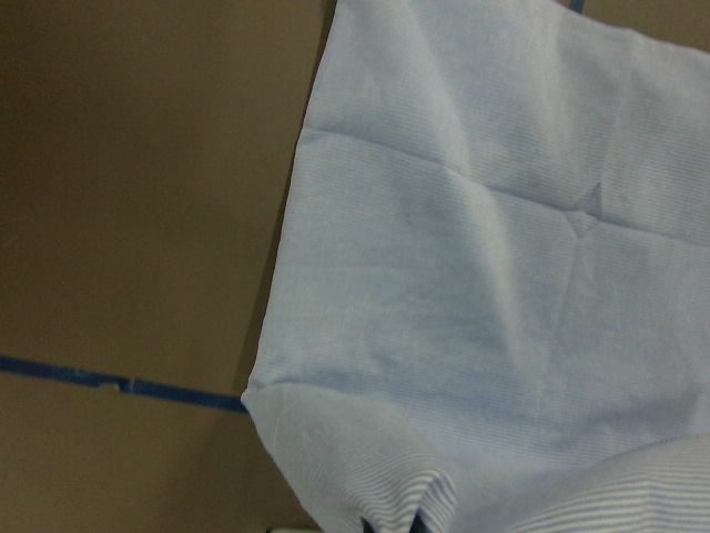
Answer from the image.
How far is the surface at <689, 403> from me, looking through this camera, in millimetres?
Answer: about 390 mm
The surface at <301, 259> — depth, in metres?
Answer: about 0.343 m
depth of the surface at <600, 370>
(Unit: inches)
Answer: about 14.8 in
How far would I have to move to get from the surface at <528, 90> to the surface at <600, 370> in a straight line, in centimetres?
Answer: about 20.7 cm
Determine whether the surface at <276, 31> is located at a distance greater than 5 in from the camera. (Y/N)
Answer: Y
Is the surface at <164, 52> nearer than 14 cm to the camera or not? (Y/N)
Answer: N
